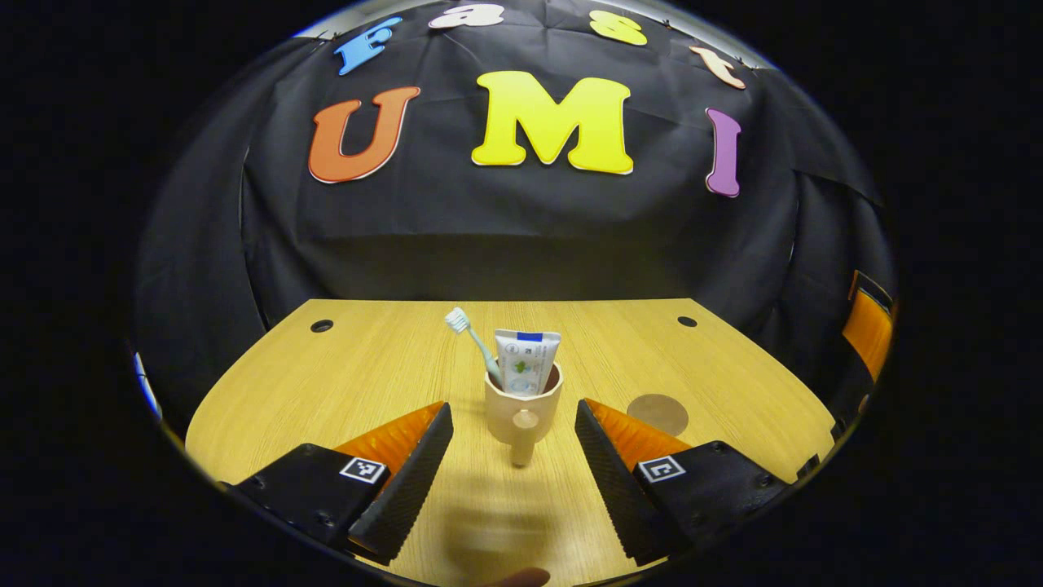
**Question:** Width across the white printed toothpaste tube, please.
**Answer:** 3.8 cm.

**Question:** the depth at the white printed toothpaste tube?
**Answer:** 16.9 cm.

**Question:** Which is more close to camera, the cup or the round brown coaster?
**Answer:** The cup.

